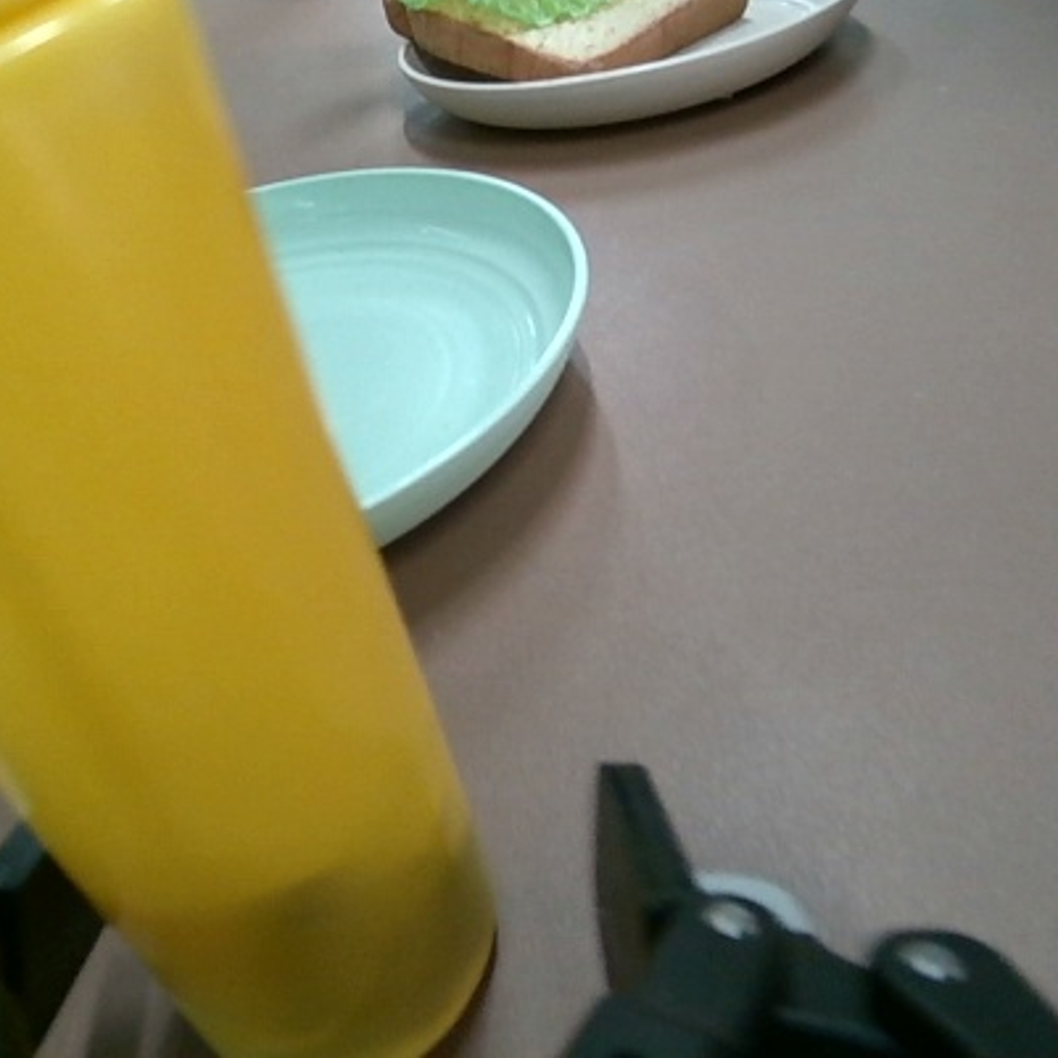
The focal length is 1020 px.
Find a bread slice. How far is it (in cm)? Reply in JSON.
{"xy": [676, 3], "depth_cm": 42.1}
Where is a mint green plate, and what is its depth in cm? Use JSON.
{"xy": [431, 280], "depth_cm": 30.4}
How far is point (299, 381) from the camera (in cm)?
9.1
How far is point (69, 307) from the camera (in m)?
0.068
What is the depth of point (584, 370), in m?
0.260
